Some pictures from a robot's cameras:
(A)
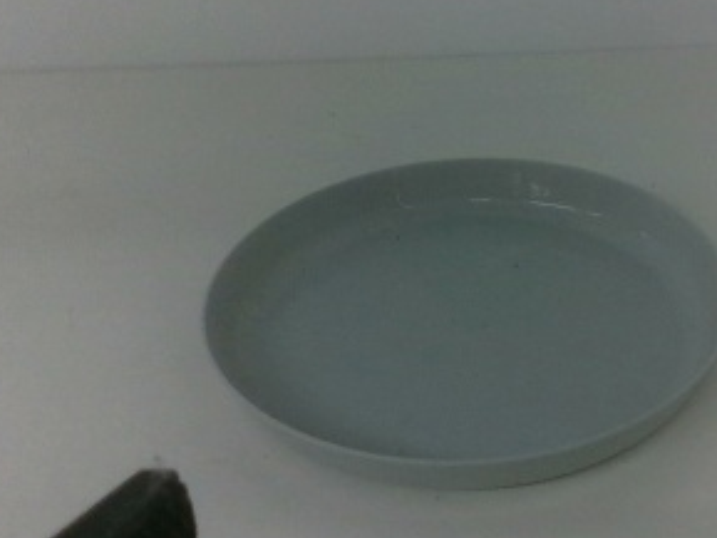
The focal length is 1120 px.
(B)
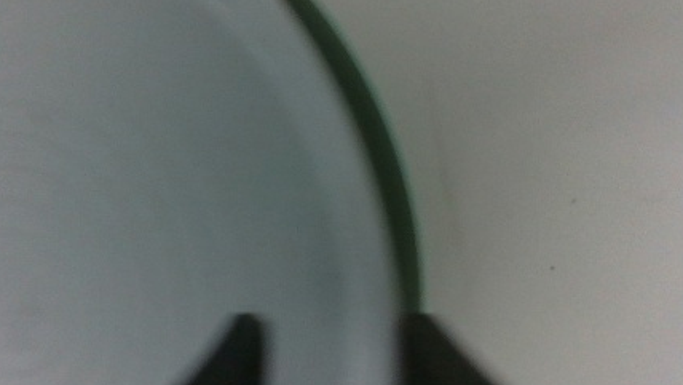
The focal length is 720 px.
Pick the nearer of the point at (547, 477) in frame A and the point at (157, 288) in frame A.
The point at (547, 477) in frame A.

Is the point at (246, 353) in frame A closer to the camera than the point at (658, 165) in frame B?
No.

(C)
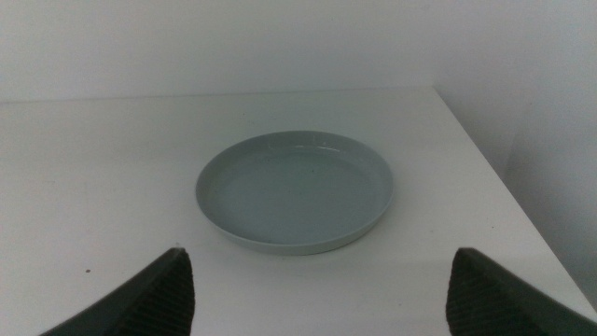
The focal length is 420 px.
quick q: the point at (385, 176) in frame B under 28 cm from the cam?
Yes.

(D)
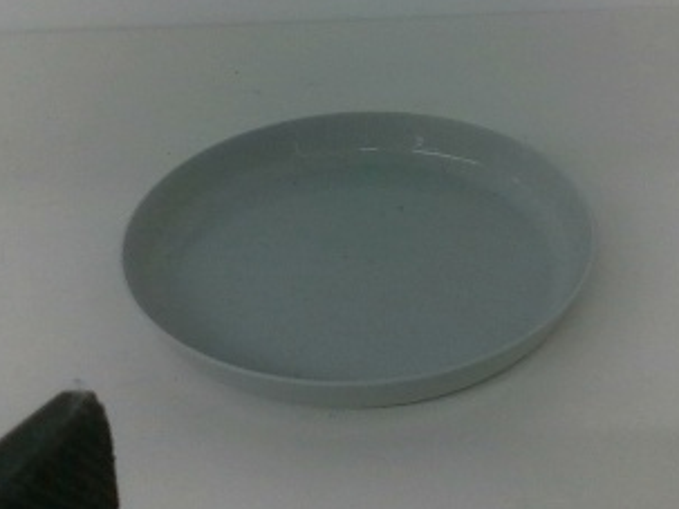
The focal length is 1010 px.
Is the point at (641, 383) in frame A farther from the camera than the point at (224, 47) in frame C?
No.

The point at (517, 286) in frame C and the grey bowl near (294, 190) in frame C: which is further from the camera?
The grey bowl near (294, 190) in frame C.

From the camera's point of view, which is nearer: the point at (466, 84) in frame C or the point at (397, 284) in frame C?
The point at (397, 284) in frame C.

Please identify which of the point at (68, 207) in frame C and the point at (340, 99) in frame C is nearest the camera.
The point at (68, 207) in frame C.

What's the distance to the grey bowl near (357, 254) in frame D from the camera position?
40.8 cm.

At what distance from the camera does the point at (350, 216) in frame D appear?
42.9 cm.

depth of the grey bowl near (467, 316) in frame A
40.6 cm.

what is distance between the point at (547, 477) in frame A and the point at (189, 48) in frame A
38.1 cm.

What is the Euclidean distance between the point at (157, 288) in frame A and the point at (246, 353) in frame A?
7.0 cm.

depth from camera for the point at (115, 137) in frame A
56.1 cm.

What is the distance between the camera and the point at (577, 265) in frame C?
52.2 cm.

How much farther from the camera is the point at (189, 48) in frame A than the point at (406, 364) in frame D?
27.6 cm.

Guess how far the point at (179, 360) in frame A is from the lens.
40.8 cm.

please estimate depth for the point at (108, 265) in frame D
41.9 cm.

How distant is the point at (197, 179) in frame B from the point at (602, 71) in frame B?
9.6 cm.

